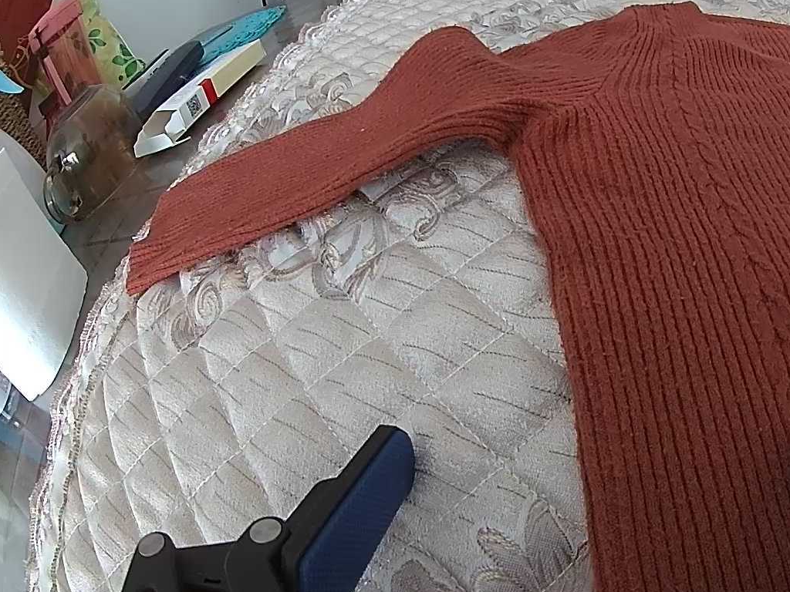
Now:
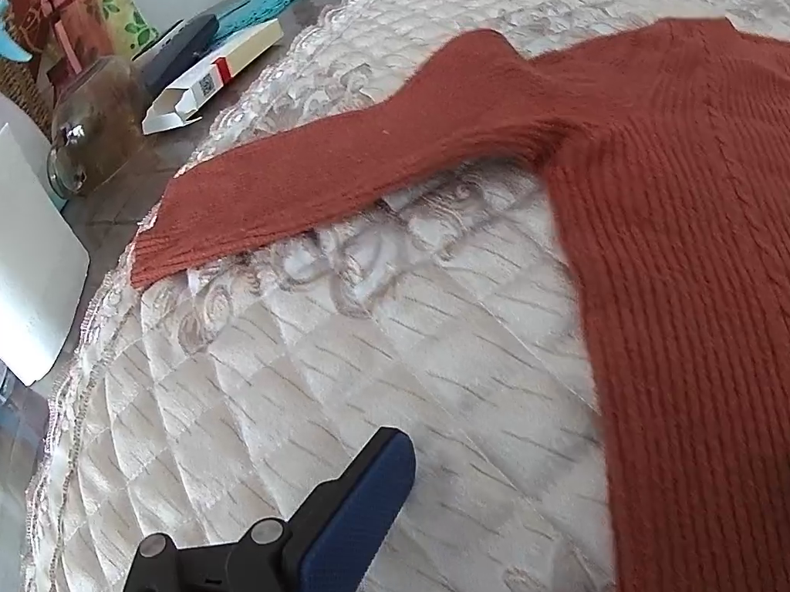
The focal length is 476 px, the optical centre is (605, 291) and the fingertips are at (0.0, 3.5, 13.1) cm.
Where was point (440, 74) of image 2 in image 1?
[411, 72]
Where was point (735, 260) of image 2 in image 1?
[701, 217]
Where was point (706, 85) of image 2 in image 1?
[671, 63]
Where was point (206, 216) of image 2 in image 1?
[196, 221]
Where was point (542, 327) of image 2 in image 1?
[512, 293]
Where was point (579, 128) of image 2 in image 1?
[544, 107]
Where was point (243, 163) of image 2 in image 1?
[230, 172]
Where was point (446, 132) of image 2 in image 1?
[417, 122]
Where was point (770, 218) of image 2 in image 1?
[736, 177]
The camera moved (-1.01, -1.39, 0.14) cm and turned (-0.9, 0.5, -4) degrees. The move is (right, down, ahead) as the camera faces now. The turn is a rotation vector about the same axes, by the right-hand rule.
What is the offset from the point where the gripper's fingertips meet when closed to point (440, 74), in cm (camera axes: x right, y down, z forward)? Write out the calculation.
Same point in image 1: (411, 72)
Lens distortion: too large to triangulate
Depth ≈ 17.6 cm
Right of the camera ≈ -7.0 cm
Down from the camera ≈ -9.1 cm
From the fingertips = (right, down, depth) - fingertips = (-7.0, -9.1, 17.6) - (0.0, 3.5, 13.1) = (-7.0, -12.6, 4.5) cm
Between the fingers? no
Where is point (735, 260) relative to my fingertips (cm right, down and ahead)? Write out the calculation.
Same point in image 1: (701, 217)
Lens distortion: small
With the camera's turn undone = (701, 217) rotated by (0.9, -0.5, 4) degrees = (702, 216)
Parallax in y = 216 - 260 = -44 px
Pixels from centre = 216 - 291 = -75 px
Depth = (focal length · move down - pixels from centre · move ahead) / parallax = (476 · (-1.39) - (-75) · 0.14) / (-44) = (-661.64 - (-10.5)) / (-44) = -651.14 / (-44) = 14.8 cm
Right of the camera ≈ 4.2 cm
Down from the camera ≈ -1.0 cm
From the fingertips = (right, down, depth) - fingertips = (4.2, -1.0, 14.8) - (0.0, 3.5, 13.1) = (4.2, -4.5, 1.7) cm
Between the fingers? no
